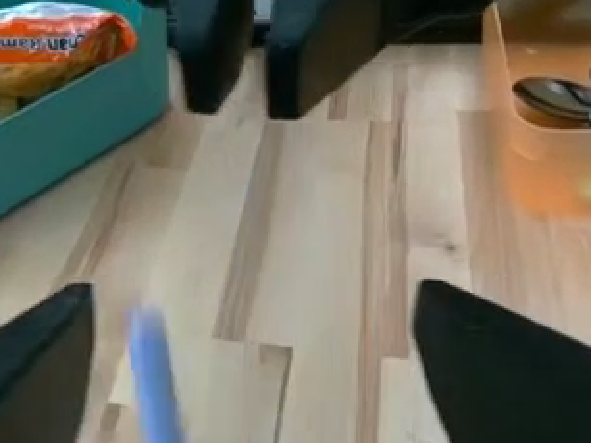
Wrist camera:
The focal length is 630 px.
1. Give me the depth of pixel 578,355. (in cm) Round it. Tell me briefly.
The z-distance from the camera to pixel 578,355 is 8 cm.
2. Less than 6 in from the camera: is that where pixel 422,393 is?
no
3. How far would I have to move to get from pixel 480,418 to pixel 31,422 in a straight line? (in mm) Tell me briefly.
As the crow flies, pixel 480,418 to pixel 31,422 is 60 mm.
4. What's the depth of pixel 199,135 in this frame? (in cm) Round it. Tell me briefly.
From the lens, pixel 199,135 is about 44 cm away.
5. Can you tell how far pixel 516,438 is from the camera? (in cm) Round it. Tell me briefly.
Pixel 516,438 sits 8 cm from the camera.
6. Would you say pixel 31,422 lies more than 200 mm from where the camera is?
no
